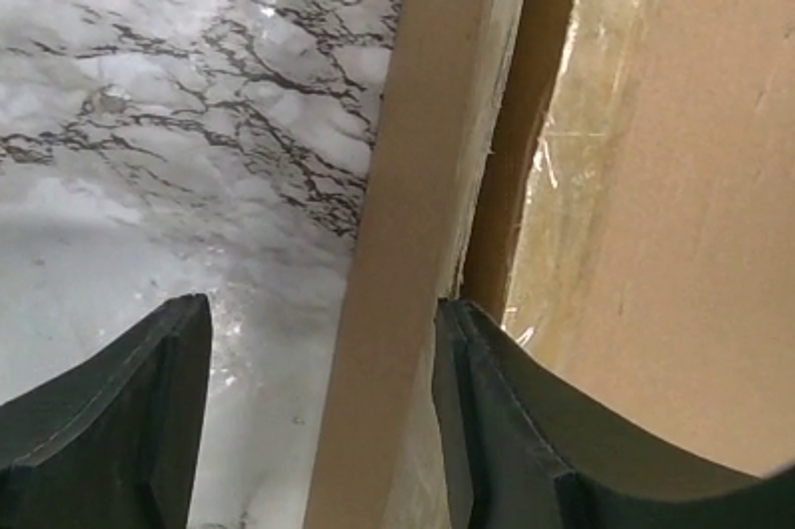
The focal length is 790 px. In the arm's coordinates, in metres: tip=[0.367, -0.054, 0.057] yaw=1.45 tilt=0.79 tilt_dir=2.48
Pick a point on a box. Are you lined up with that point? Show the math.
Box: at (740, 134)
Where the gripper would land if lowered vertically: (236, 260)
Gap right in the picture ≈ 0.096 m
Gap up in the picture ≈ 0.032 m
Picture right, in the arm's axes = (cos(yaw), sin(yaw)) = (cos(1.45), sin(1.45)) = (0.121, 0.993)
Picture up, in the arm's axes = (-sin(yaw), cos(yaw)) = (-0.993, 0.121)
Move = gap right × picture right + gap up × picture up = 0.096 × (0.121, 0.993) + 0.032 × (-0.993, 0.121) = (-0.020, 0.099) m
Target = tip + move = (0.367, -0.054) + (-0.020, 0.099) = (0.347, 0.045) m
Length of the move = √((-0.020)² + 0.099²) = 0.101 m
Lined up (within 0.02 m)? 0.101 ≥ 0.02, so no
